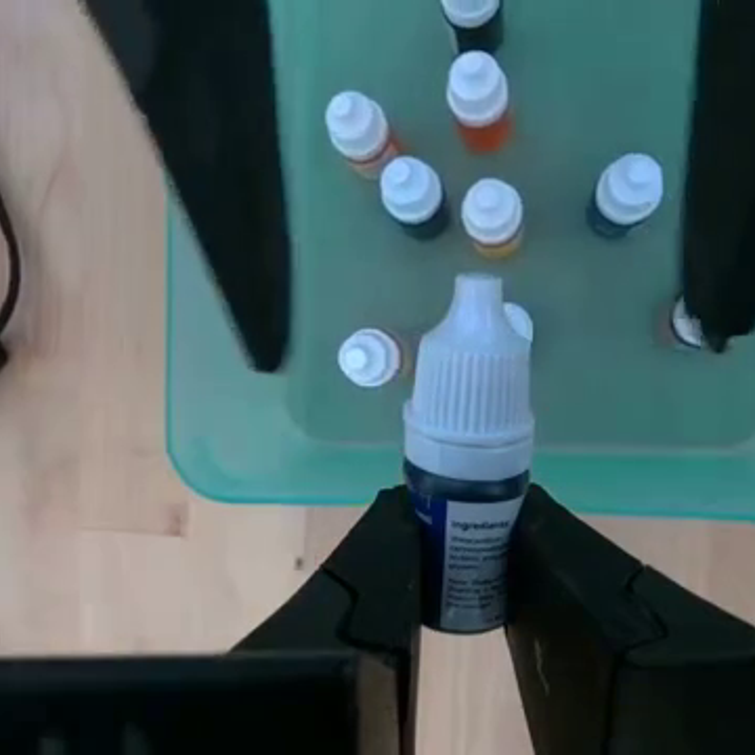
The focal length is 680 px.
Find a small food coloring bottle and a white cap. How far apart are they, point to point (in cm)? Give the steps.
Small food coloring bottle: at (365, 143), depth ≈ 20.6 cm
White cap: at (477, 82), depth ≈ 19.1 cm
Gap in the image plane ≈ 3.4 cm
Depth gap = 20.6 − 19.1 = 1.5 cm
Distance = √(gap in the image plane² + depth gap²) = √(3.4² + 1.5²) = 3.7 cm
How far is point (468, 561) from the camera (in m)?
0.10
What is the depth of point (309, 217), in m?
0.25
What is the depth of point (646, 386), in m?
0.23
